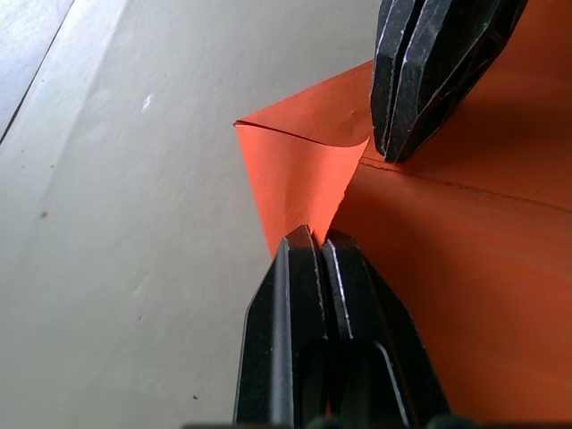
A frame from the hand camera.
[request] depth from camera for the point at (551, 222)
Reply in plain English.
[reply] Approximately 9.2 cm.
[request] From where this photo was taken, how far away is the point at (138, 121)? Reply in plain English.
[reply] The depth is 16.7 cm.
[request] Estimate depth: the point at (85, 338). Reply in plain English.
[reply] I'd say 12.0 cm.
[request] how far away is the point at (134, 338) from the camera in this shot
Reply in plain English.
[reply] Its depth is about 11.4 cm.
[request] Quick check: how far is the point at (138, 121) from the point at (381, 206)? Reply in plain English.
[reply] Estimated: 12.2 cm.
